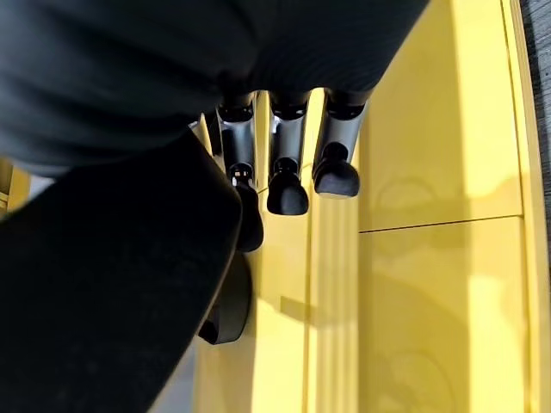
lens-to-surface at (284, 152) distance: 13cm
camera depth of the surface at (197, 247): 6cm
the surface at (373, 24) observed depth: 6cm
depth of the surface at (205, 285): 6cm
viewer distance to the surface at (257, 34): 6cm
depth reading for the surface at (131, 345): 5cm
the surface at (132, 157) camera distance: 6cm
